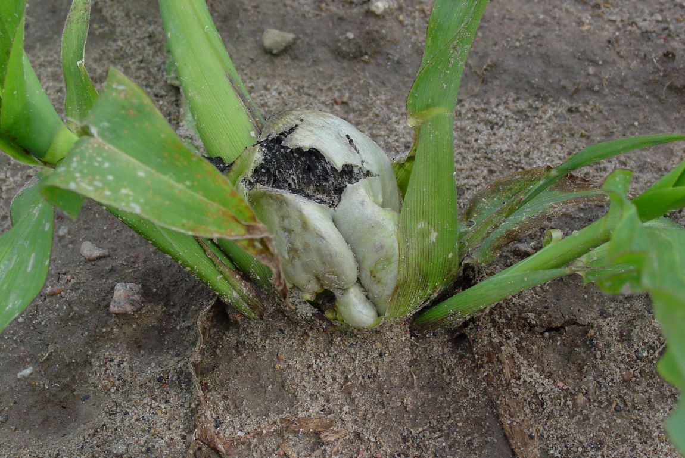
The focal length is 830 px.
> Find the distance between the brown dry leaf fragment at x=307, y=424 and the point at x=62, y=124.
It comes to 17.5cm.
> Please determine how far apart the white fungal gall at x=327, y=209 and the green corn leaf at x=150, y=170 are.
My estimate is 8.7cm.
> Between the green corn leaf at x=150, y=170 and the brown dry leaf fragment at x=307, y=424, what's closest to the camera?
Closer: the green corn leaf
> The point at x=62, y=124 or the point at x=133, y=317, which one's closer?
The point at x=62, y=124 is the nearer one.
> What's the depth of the white fungal gall in this frame?
I'd say 36.0cm.
